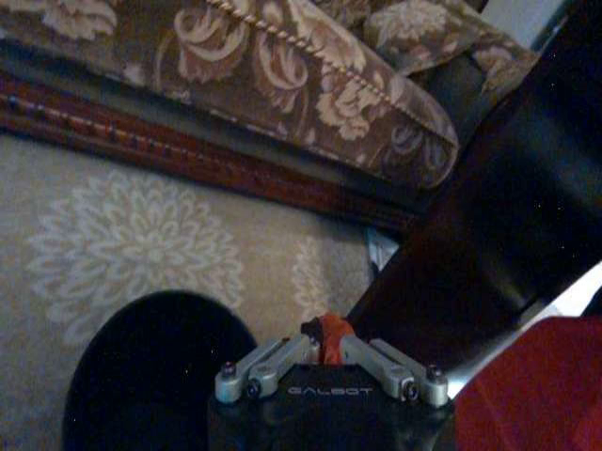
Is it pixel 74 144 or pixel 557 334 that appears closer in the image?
pixel 557 334

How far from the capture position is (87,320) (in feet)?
1.872

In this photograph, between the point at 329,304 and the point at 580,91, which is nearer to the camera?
the point at 580,91

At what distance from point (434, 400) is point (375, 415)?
2.5 cm

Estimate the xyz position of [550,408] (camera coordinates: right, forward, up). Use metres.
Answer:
(0.349, 0.435, -0.192)

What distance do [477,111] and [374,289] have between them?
2.303ft

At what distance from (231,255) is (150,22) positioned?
460 millimetres

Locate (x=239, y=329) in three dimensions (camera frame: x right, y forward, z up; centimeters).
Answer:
(-9.4, 43.3, -10.7)

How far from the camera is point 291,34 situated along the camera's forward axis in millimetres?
656

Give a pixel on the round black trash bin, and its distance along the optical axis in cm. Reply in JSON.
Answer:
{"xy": [160, 371], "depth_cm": 46.7}

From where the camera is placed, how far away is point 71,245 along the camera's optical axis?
2.050ft

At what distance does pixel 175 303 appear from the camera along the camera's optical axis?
0.416m

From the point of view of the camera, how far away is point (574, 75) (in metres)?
0.503

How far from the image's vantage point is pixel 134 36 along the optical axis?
1.753 ft

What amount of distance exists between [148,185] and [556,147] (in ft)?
2.975

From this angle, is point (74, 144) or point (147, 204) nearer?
point (74, 144)

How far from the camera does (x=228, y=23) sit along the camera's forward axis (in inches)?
23.19

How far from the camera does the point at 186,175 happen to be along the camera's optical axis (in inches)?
35.84
